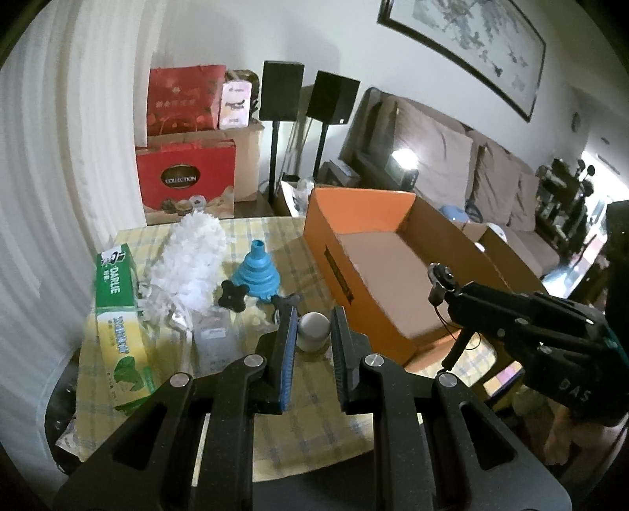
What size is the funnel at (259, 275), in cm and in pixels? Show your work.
Real size ≈ 5.7 cm
Endpoints: (249, 294), (270, 257)
Size in the image = √((270 − 249)² + (294 − 257)²) = 43 px
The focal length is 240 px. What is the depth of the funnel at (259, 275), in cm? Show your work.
Distance from the camera = focal length × real size / size in the image = 240 × 5.7 / 43 = 31.8 cm
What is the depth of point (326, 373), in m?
0.249
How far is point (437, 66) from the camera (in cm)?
93.9
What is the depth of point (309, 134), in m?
1.092
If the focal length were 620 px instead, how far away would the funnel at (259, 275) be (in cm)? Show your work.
Distance from the camera = focal length × real size / size in the image = 620 × 5.7 / 43 = 82.2 cm
